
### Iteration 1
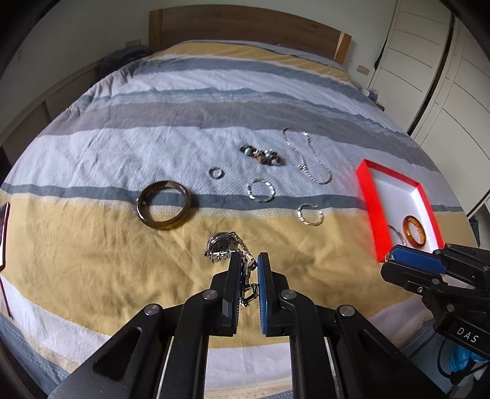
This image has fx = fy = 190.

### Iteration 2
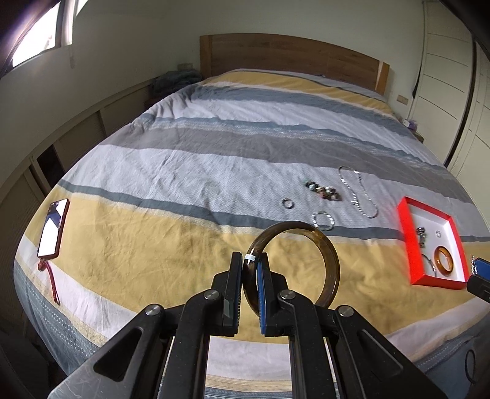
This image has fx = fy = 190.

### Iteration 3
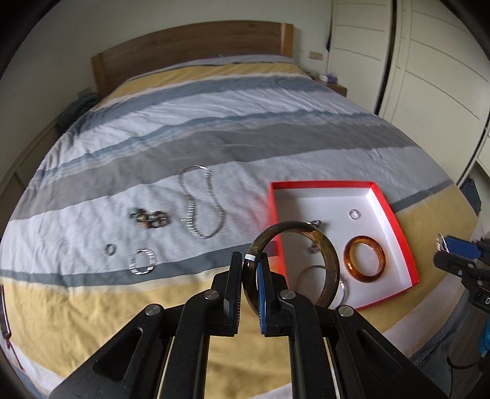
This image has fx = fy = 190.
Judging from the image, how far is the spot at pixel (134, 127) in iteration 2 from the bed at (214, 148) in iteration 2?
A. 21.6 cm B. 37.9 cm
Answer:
B
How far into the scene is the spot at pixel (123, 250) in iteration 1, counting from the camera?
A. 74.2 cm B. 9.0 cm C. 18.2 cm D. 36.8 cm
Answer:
C
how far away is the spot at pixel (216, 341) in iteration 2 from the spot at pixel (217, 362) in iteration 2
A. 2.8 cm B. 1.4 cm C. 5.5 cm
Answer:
A
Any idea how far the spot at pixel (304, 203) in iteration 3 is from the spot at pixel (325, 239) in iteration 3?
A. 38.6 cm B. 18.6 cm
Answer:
B
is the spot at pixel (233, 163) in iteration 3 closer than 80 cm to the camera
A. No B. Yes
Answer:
B
